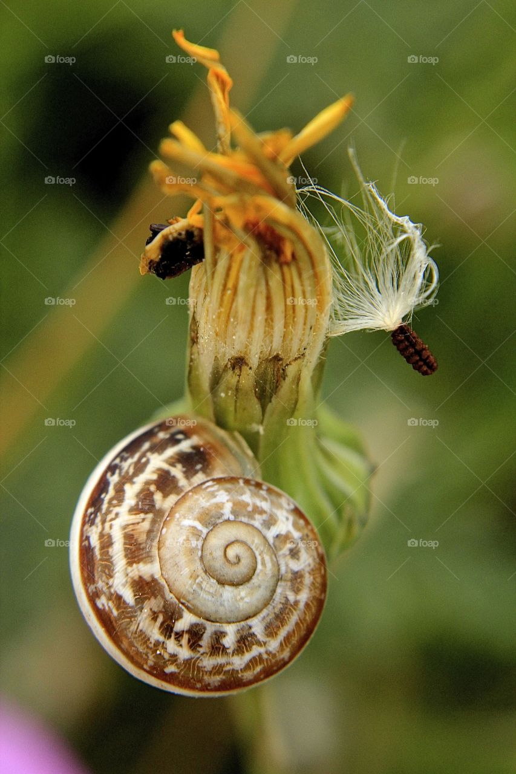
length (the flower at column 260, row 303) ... 30 millimeters
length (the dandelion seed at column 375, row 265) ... 15 millimeters
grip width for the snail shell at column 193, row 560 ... 14 millimeters
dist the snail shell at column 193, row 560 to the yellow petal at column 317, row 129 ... 25 millimeters
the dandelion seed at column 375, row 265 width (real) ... 6 millimeters
